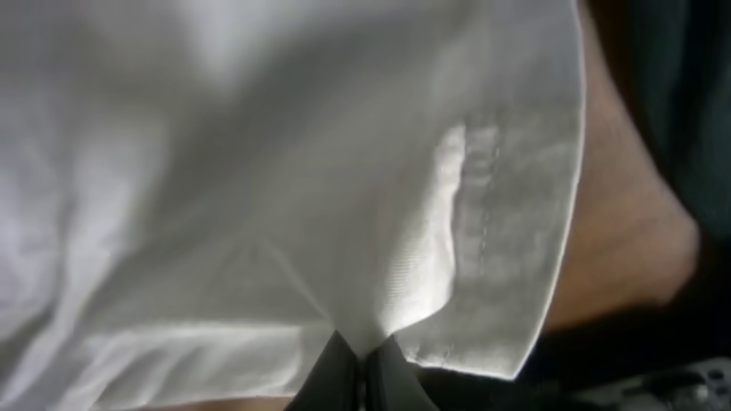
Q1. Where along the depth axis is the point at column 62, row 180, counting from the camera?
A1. 6.8 in

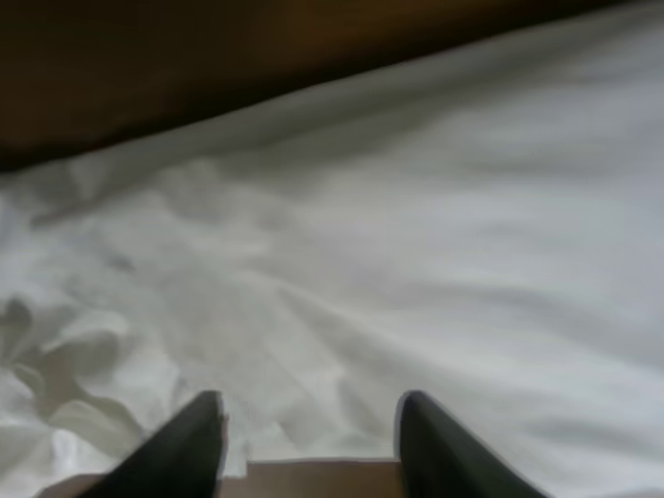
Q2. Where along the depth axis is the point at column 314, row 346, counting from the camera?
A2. 8.5 in

